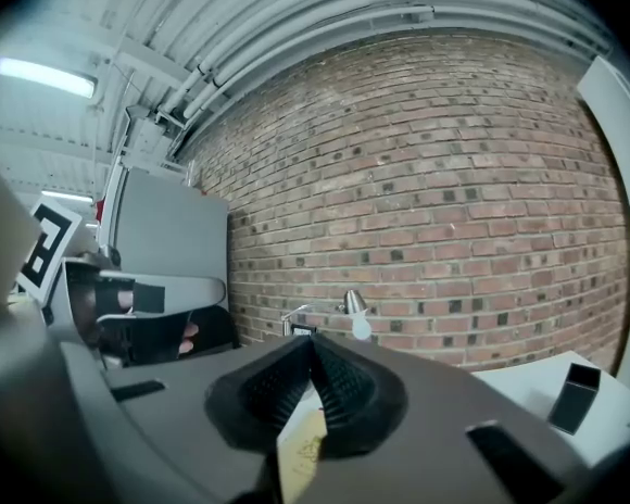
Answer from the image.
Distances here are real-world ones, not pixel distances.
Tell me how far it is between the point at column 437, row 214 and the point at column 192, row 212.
~922 millimeters
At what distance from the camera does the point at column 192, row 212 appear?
~596 millimeters
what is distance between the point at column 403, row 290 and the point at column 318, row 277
~298 millimeters
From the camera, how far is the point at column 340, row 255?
~579 millimeters
